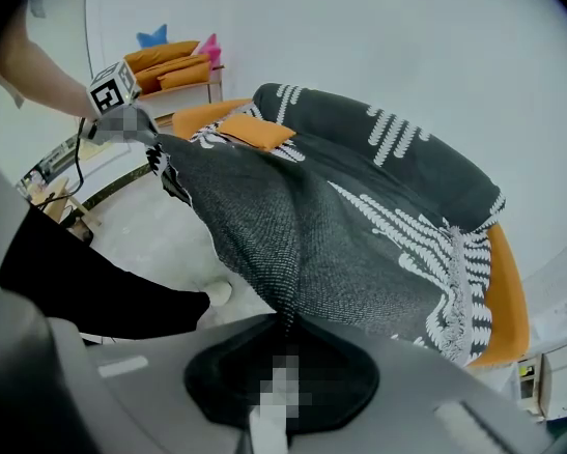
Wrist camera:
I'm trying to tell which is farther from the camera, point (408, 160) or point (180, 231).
Point (180, 231)
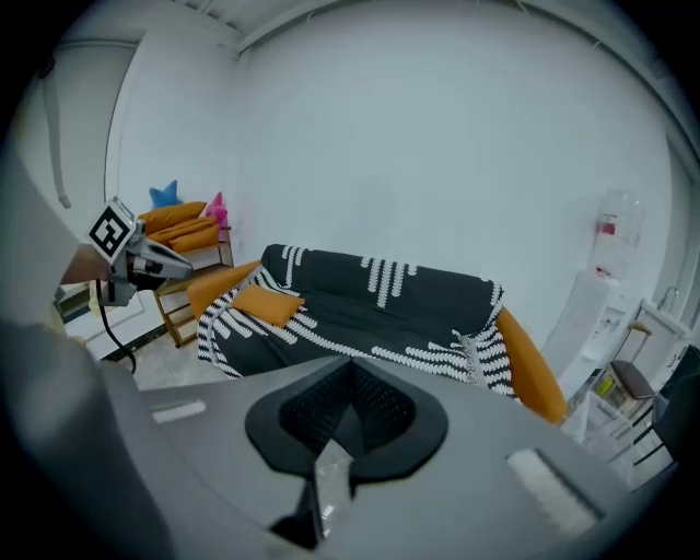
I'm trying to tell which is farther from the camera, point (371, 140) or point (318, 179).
Point (318, 179)
